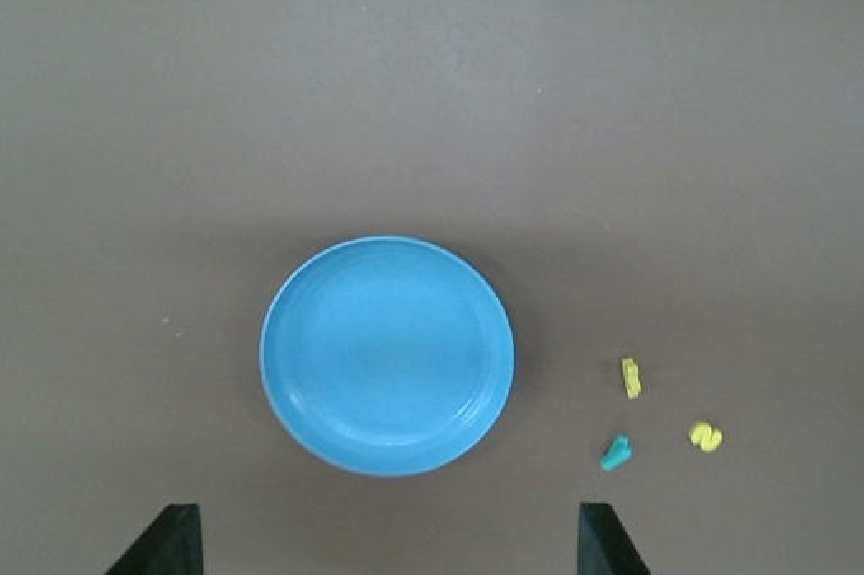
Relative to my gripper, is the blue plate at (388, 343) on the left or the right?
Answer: Easy: left.
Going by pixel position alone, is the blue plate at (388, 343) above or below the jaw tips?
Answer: The blue plate at (388, 343) appears above the jaw tips in the picture.
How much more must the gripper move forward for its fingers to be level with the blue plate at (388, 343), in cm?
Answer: 35.4 centimeters in the pointing direction.
